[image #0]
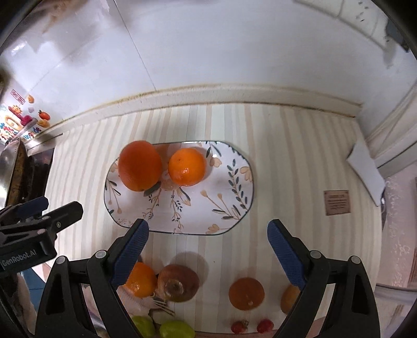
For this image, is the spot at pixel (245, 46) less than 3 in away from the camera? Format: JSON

{"answer": false}

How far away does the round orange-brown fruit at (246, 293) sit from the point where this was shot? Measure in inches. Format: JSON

{"answer_in": 6.9}

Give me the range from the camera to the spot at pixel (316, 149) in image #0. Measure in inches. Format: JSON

{"answer_in": 11.1}

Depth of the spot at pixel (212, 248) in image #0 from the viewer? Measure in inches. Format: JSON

{"answer_in": 9.8}

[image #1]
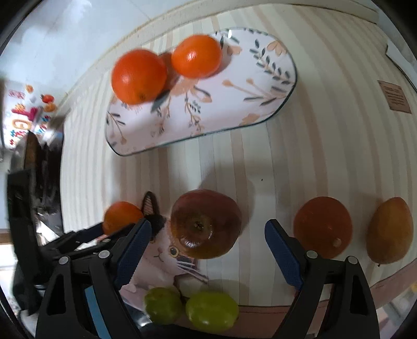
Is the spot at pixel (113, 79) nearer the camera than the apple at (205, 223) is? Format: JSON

{"answer": false}

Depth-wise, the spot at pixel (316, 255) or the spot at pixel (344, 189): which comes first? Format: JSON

{"answer": "spot at pixel (316, 255)"}

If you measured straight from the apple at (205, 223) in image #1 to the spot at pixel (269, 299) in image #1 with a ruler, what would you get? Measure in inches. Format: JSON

{"answer_in": 5.3}

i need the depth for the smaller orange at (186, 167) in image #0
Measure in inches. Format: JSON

{"answer_in": 9.4}

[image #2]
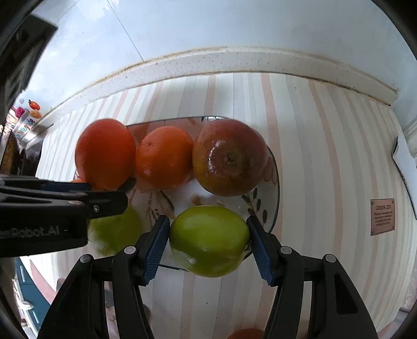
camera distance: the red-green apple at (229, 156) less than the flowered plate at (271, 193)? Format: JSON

{"answer": true}

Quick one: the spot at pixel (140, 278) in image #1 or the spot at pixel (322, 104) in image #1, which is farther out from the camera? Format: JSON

{"answer": "spot at pixel (140, 278) in image #1"}

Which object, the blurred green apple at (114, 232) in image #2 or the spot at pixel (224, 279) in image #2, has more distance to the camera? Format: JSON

{"answer": "spot at pixel (224, 279) in image #2"}

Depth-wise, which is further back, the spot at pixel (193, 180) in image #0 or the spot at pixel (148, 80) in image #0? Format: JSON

{"answer": "spot at pixel (148, 80) in image #0"}

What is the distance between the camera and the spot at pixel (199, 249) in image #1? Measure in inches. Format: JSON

{"answer_in": 4.7}

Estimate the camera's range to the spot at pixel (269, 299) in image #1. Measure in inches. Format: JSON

{"answer_in": 5.5}

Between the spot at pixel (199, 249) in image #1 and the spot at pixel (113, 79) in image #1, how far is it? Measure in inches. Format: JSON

{"answer_in": 8.6}

